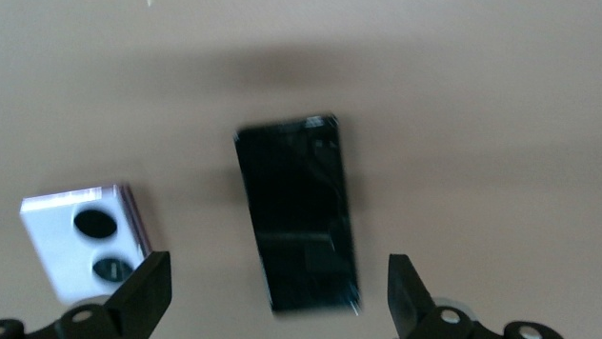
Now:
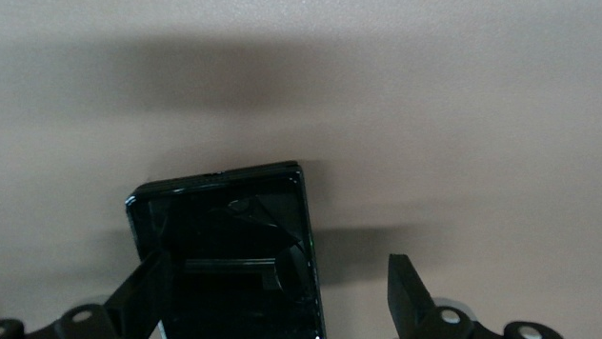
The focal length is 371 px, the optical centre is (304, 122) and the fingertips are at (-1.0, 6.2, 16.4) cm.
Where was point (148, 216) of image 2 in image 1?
[246, 149]
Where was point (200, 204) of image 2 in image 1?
[278, 143]
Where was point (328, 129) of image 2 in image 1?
[357, 96]
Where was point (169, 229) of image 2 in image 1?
[259, 163]
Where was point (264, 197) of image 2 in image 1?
[317, 148]
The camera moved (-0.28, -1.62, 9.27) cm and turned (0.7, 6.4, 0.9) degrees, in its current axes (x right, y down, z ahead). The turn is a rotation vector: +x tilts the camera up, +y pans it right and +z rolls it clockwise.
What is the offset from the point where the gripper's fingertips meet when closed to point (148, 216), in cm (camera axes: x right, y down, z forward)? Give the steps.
Same point in image 1: (246, 149)
Lens distortion: small
Without the rotation = (246, 149) rotated by (-0.7, -6.4, -0.9) degrees = (203, 156)
Parallax in y = 156 − 216 = -60 px
Pixels from centre = 156 − 122 = 34 px
Depth = (focal length × move down − pixels from centre × move ahead) / parallax = (371 × (-1.62) − 34 × 9.27) / (-60) = (-601.02 − 315.18) / (-60) = -916.2 / (-60) = 15.3 cm
Right of the camera = (x − centre x) × depth / focal length = (148 − 304) × 15.3 / 371 = -6.4 cm
Down from the camera = (y − centre y) × depth / focal length = (216 − 122) × 15.3 / 371 = 3.9 cm
From the fingertips = (right, down, depth) − fingertips = (-6.4, 3.9, 15.3) − (-1.0, 6.2, 16.4) = (-5.4, -2.3, -1.1) cm
Would closing now pinch that exact spot? no
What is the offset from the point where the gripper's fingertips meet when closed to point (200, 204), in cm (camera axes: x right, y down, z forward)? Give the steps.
Same point in image 1: (278, 143)
Lens distortion: small
Without the rotation = (278, 143) rotated by (-0.7, -6.4, -0.9) degrees = (236, 149)
Parallax in y = 149 − 204 = -55 px
Pixels from centre = 149 − 122 = 27 px
Depth = (focal length × move down − pixels from centre × move ahead) / parallax = (371 × (-1.62) − 27 × 9.27) / (-55) = (-601.02 − 250.29) / (-55) = -851.31 / (-55) = 15.5 cm
Right of the camera = (x − centre x) × depth / focal length = (200 − 304) × 15.5 / 371 = -4.3 cm
Down from the camera = (y − centre y) × depth / focal length = (204 − 122) × 15.5 / 371 = 3.4 cm
From the fingertips = (right, down, depth) − fingertips = (-4.3, 3.4, 15.5) − (-1.0, 6.2, 16.4) = (-3.3, -2.8, -0.9) cm
Would closing now pinch that exact spot? no
